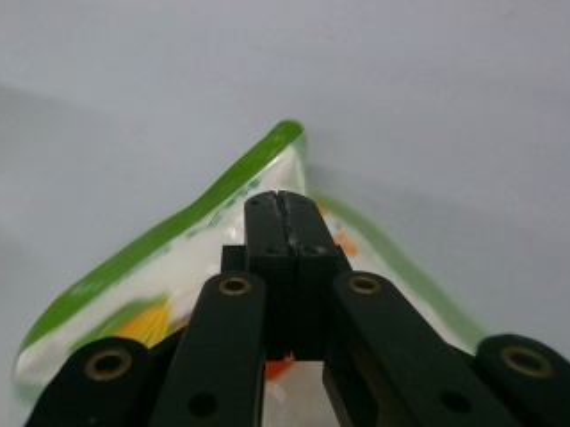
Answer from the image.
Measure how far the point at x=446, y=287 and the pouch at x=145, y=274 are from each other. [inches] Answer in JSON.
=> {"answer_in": 4.8}
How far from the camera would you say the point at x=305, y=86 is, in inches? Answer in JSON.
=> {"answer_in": 7.9}
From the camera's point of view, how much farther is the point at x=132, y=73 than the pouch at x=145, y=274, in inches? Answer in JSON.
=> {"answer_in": 2.4}
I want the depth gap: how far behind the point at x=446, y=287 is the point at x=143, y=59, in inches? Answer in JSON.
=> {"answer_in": 2.7}
